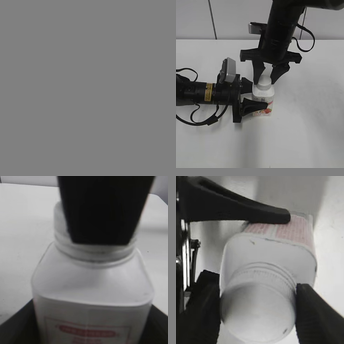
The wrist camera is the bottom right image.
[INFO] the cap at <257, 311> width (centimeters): 3.6
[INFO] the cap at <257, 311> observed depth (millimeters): 108
